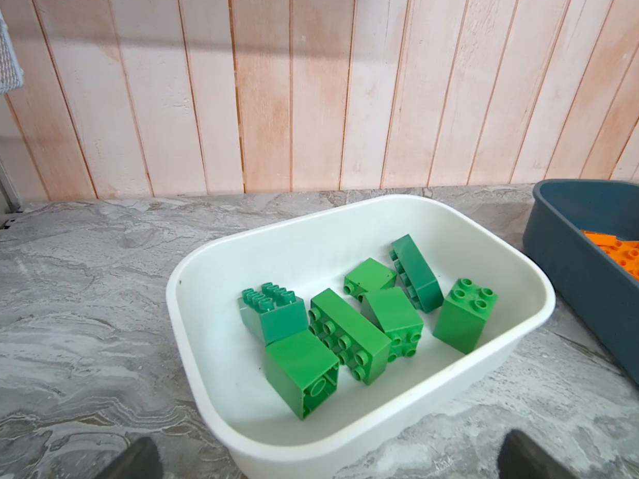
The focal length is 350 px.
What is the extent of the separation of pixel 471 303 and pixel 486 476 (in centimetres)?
10.2

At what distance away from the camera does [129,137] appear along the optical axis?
17.10 inches

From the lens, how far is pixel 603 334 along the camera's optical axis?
0.27 m

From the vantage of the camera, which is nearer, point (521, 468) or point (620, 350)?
point (521, 468)

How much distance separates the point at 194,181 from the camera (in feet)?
1.56

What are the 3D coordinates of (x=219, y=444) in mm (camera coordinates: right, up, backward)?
(-59, -115, -204)

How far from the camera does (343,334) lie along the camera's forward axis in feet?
0.78

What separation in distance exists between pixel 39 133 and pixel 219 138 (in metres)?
0.20

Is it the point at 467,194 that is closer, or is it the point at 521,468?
the point at 521,468

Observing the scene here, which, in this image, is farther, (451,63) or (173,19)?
(451,63)

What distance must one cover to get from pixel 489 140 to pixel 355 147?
0.21 metres

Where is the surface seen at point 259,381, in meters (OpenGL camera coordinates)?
(-0.041, -0.092, -0.236)

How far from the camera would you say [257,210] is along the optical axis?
0.42 meters

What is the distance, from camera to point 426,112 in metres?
0.49

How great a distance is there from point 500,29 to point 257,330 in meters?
0.47

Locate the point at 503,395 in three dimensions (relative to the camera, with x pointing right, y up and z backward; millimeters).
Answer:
(130, -104, -238)

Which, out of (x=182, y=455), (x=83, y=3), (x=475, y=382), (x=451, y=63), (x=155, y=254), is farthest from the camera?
(x=451, y=63)

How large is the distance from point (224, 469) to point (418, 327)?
14.9 centimetres

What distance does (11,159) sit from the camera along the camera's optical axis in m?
0.42

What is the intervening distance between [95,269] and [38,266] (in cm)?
5.1

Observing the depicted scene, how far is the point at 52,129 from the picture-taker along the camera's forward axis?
41.6cm

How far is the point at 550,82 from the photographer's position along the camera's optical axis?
1.642ft

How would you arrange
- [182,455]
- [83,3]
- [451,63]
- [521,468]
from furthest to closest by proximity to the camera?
[451,63]
[83,3]
[182,455]
[521,468]
